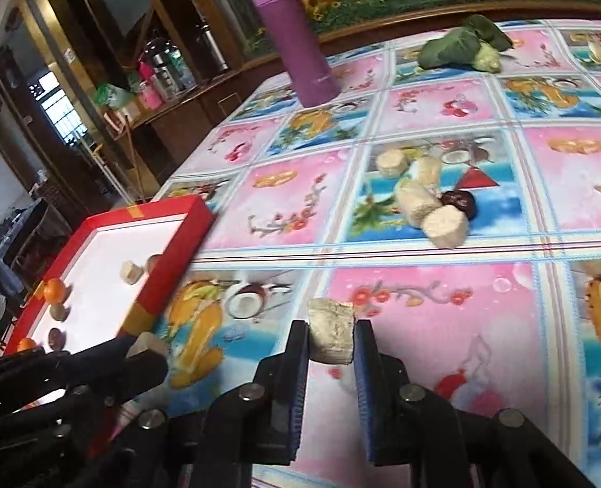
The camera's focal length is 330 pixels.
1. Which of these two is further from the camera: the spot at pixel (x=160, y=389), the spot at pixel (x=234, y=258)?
the spot at pixel (x=234, y=258)
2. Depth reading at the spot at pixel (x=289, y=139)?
40 cm
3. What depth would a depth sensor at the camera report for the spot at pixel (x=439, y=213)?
19 cm
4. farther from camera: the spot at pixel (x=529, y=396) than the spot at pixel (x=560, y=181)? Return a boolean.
false
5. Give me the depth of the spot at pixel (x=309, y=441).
14 cm
